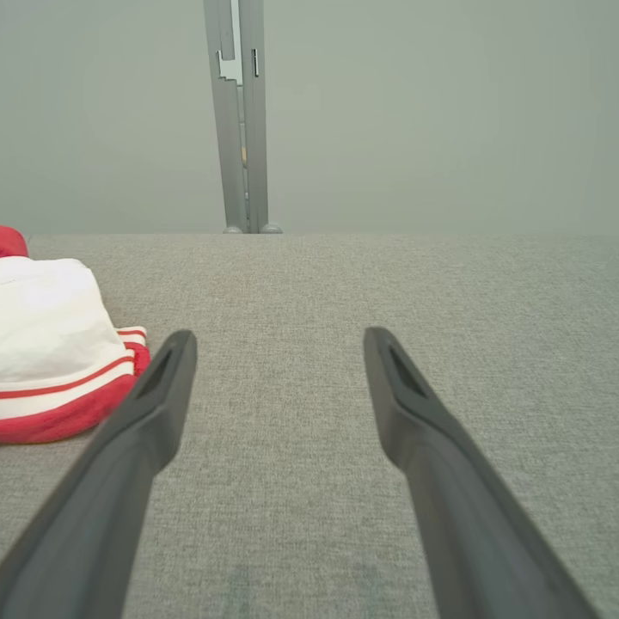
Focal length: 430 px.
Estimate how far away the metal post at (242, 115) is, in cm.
66.2
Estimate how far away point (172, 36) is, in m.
0.587
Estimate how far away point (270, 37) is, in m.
0.586
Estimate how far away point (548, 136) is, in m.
0.632
